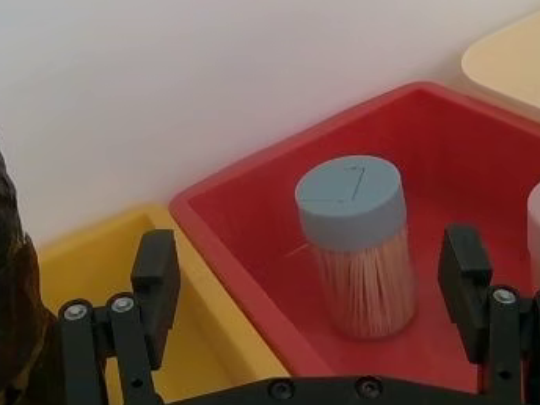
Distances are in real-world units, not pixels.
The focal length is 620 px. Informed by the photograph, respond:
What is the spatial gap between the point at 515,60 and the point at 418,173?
4.43 inches

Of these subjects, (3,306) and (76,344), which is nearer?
(76,344)

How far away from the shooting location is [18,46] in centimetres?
29.1

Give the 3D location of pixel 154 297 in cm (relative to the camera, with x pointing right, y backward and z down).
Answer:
(-2.9, -15.9, 2.4)

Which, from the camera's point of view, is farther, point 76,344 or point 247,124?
point 247,124

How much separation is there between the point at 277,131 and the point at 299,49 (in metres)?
0.05

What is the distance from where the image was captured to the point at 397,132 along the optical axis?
39.5 centimetres

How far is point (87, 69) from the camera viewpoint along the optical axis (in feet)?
1.02

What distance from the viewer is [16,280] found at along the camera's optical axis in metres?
0.18

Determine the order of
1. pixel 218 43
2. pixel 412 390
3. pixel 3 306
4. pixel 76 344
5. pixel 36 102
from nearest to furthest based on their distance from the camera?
pixel 412 390 → pixel 76 344 → pixel 3 306 → pixel 36 102 → pixel 218 43

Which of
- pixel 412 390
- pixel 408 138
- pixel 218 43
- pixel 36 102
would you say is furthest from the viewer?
pixel 408 138

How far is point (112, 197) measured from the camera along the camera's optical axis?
1.128ft

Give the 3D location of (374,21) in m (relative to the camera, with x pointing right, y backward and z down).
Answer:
(0.066, -0.384, -0.114)

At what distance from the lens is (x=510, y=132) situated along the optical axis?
1.100ft

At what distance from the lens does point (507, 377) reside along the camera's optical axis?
0.14 meters

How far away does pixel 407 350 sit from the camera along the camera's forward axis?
1.029ft

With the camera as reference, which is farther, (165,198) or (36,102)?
(165,198)

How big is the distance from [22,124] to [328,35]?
0.18 metres

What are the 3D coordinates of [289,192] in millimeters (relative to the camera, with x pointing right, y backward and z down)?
(12, -367, -6)

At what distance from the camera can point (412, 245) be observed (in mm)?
373

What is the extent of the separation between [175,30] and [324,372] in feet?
0.64

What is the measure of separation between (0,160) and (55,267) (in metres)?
0.09
